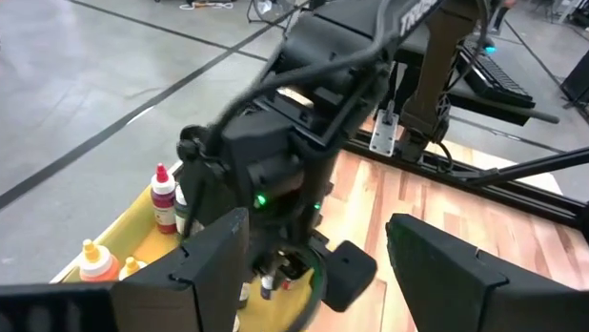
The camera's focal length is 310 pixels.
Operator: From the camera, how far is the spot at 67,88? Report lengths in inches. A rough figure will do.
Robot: 84in
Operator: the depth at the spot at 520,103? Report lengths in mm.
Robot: 844mm
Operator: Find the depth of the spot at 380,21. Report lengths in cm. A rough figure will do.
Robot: 21cm
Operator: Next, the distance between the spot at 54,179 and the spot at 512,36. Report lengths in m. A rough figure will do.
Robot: 6.01m
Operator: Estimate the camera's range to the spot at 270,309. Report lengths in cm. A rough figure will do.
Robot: 39cm
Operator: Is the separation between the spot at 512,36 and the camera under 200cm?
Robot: No
